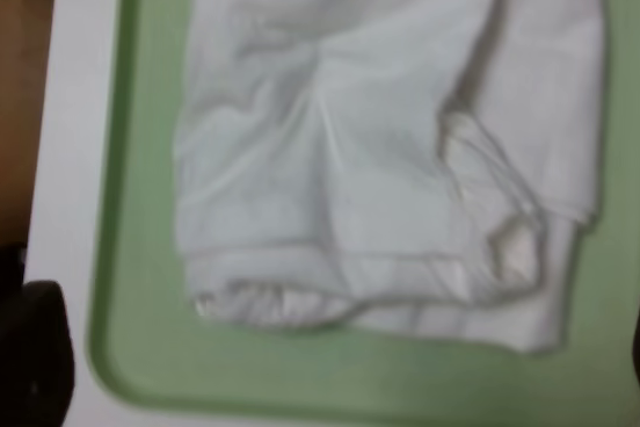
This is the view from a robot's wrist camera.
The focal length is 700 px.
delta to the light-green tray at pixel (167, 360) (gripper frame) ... left: 7.1cm, down: 12.9cm, forward: 14.7cm
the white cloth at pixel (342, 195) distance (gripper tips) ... 16.6cm
